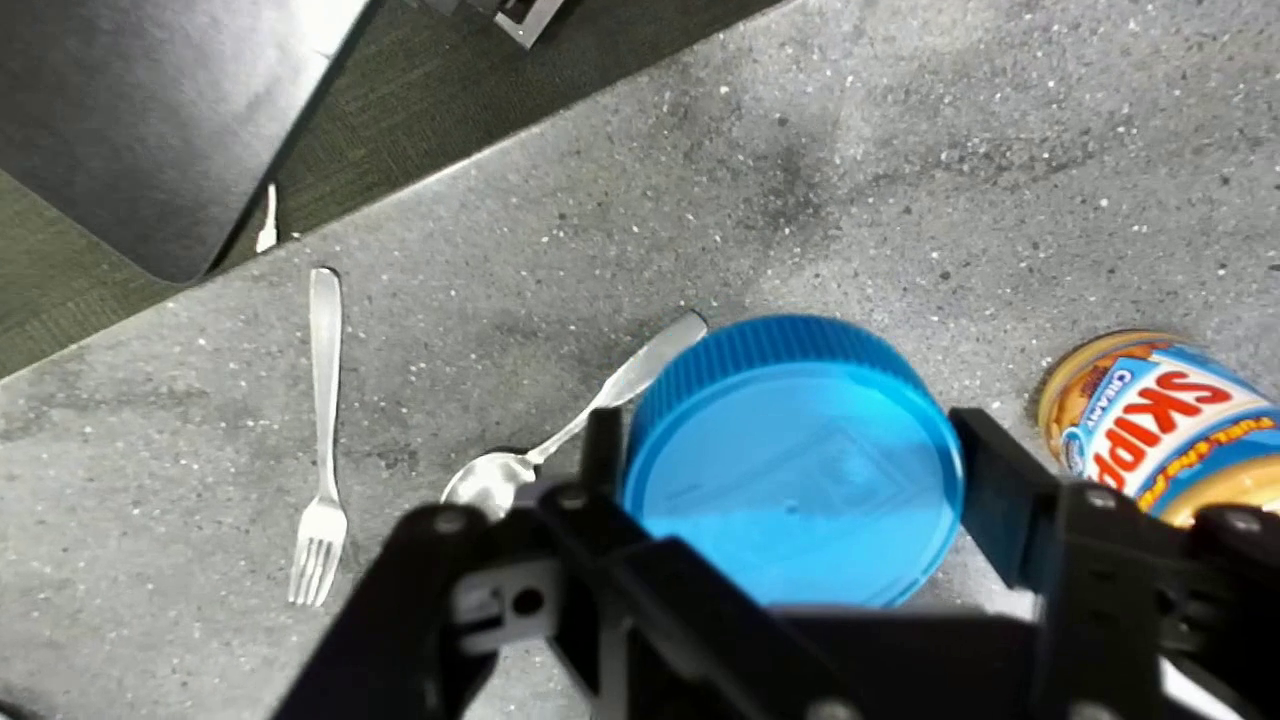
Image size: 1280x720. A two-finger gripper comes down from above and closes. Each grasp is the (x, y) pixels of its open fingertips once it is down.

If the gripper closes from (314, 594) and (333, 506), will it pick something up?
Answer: No

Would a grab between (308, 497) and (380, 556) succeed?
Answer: No

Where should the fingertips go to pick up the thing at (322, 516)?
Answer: [[282, 535], [364, 551]]

